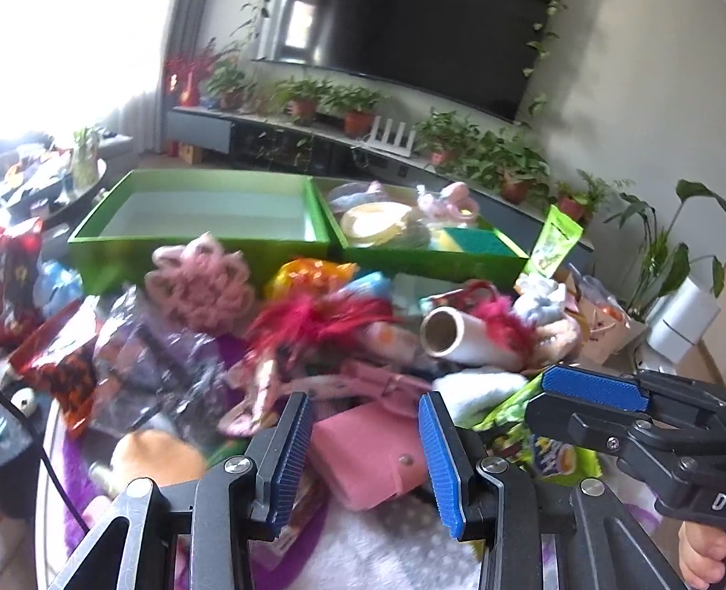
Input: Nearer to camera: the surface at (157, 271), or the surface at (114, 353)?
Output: The surface at (114, 353).
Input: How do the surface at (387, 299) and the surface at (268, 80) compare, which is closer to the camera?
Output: The surface at (387, 299).
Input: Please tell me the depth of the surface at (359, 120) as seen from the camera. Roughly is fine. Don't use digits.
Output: Sixty-two inches.
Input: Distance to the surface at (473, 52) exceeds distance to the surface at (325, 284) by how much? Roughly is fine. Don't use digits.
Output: Thirty-nine inches.
